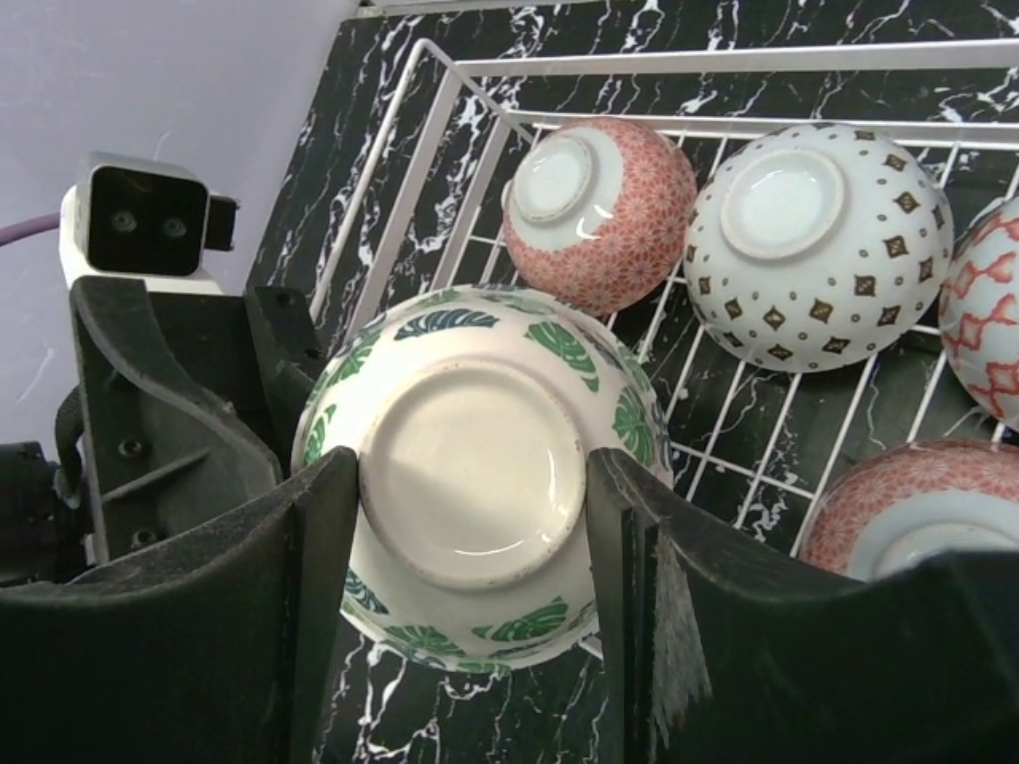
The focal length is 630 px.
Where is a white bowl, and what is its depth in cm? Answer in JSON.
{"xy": [472, 398], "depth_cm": 15.1}
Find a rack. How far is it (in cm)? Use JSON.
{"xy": [943, 144], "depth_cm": 27.4}
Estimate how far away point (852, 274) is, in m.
0.25
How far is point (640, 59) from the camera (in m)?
0.30
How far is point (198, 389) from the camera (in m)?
0.18
